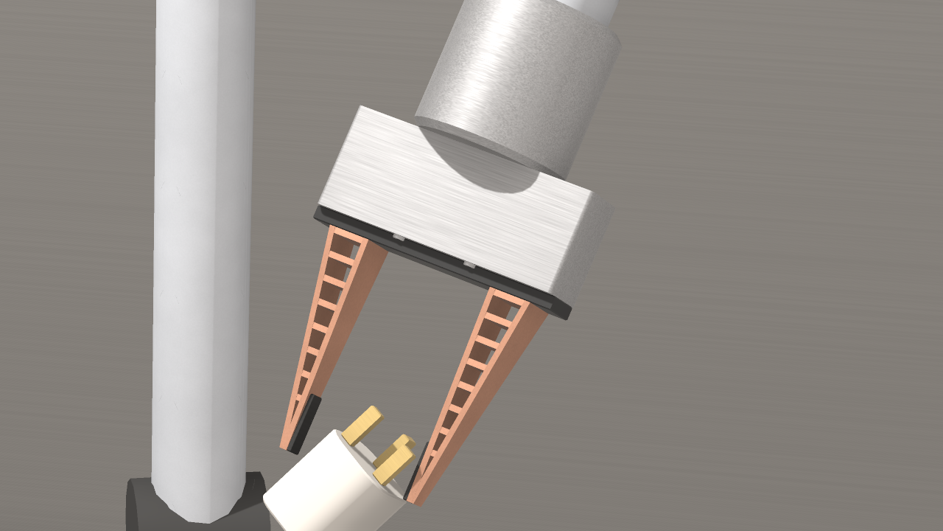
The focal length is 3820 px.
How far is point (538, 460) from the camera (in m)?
2.441
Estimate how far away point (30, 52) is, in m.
2.448
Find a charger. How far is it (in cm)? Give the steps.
Pixel: (342, 482)
Endpoints: (314, 447), (383, 522)
Span in pixels = √((383 - 314)² + (522 - 447)²) = 102 px
Real span ≈ 4.2 cm
Distance = focal length · real span / span in pixels = 3820 · 4.2 / 102 = 157.3 cm
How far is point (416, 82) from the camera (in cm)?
239.4
